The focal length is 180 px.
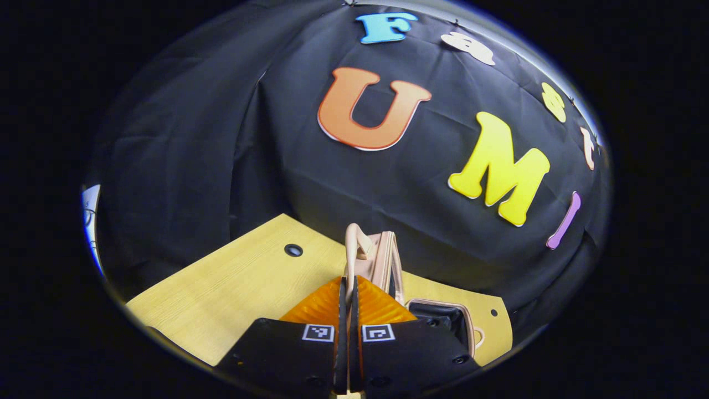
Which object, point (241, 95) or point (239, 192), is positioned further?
point (239, 192)

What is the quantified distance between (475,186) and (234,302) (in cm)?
64.8

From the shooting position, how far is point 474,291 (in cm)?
48.3

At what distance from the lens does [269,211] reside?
595 millimetres

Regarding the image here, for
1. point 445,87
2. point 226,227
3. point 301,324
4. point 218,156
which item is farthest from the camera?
point 226,227

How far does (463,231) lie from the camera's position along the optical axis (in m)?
0.433

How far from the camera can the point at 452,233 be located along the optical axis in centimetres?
44.4

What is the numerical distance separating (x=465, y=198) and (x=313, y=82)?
58.8 centimetres

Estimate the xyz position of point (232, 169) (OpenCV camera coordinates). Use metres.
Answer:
(-0.407, -0.121, 0.478)

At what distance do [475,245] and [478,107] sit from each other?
18.43 inches

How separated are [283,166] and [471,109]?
59.3cm

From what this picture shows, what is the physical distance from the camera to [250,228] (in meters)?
0.620

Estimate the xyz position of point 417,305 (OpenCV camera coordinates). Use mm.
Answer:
(158, 290, 339)

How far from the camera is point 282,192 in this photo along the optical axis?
55.1cm

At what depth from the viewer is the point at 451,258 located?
46.3cm

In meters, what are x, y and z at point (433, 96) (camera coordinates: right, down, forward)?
(0.223, -0.333, 0.370)

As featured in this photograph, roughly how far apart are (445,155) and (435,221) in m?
0.208

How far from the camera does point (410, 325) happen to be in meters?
0.059

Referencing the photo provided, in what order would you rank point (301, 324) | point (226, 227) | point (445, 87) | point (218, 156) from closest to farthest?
point (301, 324) → point (445, 87) → point (218, 156) → point (226, 227)

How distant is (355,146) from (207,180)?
49.1 cm

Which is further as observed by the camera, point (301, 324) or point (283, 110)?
point (283, 110)

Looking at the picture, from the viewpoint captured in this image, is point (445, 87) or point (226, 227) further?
point (226, 227)

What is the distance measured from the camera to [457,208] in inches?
16.81
